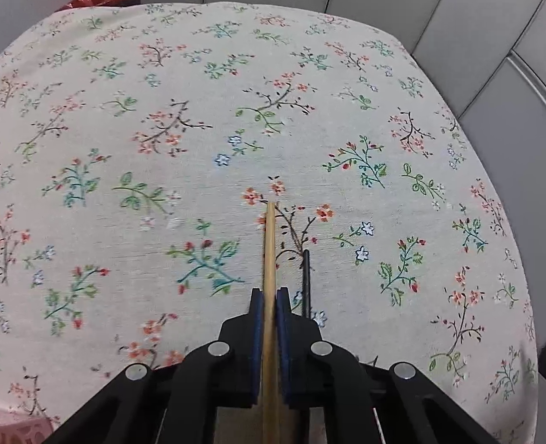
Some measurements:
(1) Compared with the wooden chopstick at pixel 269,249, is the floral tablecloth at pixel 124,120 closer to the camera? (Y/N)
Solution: N
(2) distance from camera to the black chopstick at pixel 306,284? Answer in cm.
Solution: That's 13.8 centimeters.
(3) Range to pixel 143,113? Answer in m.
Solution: Roughly 0.171 meters from the viewpoint.
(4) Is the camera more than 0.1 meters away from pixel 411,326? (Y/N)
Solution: Y
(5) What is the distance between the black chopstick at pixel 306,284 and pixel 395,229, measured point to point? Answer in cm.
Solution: About 7.3 centimeters apart.
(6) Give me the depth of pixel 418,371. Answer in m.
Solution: Depth: 0.060 meters.
